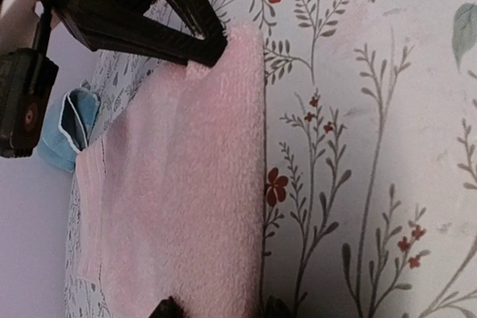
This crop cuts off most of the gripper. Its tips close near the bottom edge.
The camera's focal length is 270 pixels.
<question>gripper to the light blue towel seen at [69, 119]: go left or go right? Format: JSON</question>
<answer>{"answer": "left"}</answer>
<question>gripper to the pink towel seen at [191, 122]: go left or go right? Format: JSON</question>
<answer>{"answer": "left"}</answer>
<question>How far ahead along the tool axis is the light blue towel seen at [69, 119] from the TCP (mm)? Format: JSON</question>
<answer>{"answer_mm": 317}</answer>
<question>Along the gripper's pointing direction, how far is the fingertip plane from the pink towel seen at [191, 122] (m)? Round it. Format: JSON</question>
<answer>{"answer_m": 0.06}</answer>
